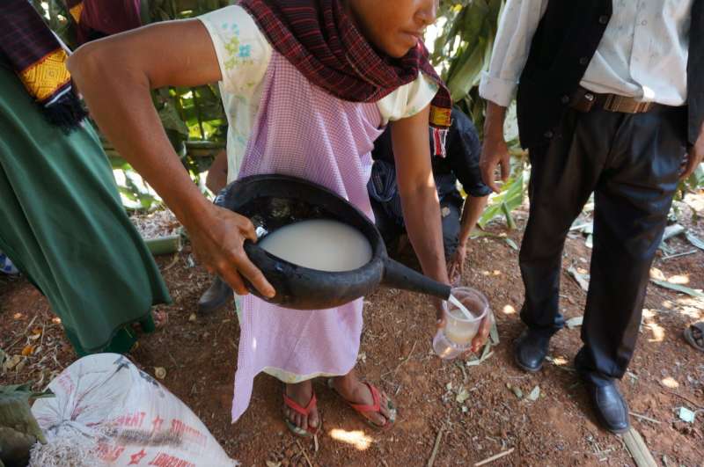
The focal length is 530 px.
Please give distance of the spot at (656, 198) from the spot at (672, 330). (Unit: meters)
0.84 metres

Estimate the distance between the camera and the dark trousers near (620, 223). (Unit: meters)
1.49 metres

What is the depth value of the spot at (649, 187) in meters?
1.42 metres

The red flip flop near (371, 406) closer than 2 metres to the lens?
Yes

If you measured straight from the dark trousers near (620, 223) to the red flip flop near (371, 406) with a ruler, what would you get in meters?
0.89 metres

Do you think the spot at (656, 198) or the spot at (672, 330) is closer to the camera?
The spot at (656, 198)

